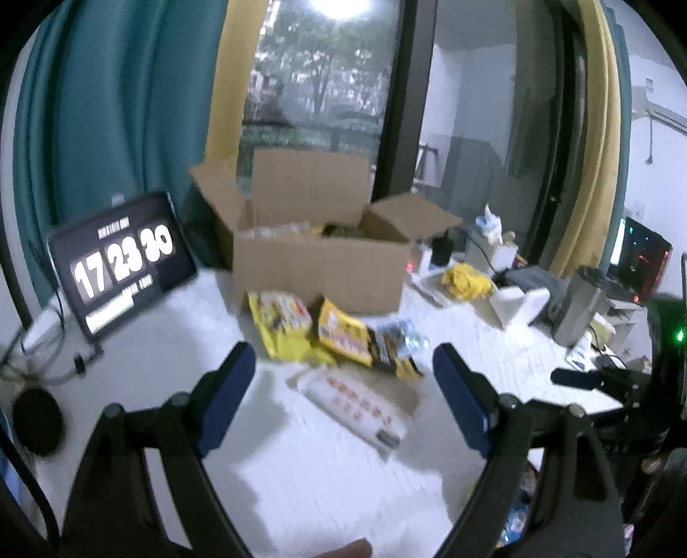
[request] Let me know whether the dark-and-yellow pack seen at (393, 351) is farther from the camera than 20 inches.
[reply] no
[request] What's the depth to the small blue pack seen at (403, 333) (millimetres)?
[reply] 362 millimetres
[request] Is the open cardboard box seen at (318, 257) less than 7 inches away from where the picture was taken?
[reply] no
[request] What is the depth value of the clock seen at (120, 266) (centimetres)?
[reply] 29.5 centimetres
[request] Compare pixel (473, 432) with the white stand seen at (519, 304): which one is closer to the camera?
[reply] pixel (473, 432)
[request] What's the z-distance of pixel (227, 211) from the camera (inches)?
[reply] 13.6 inches
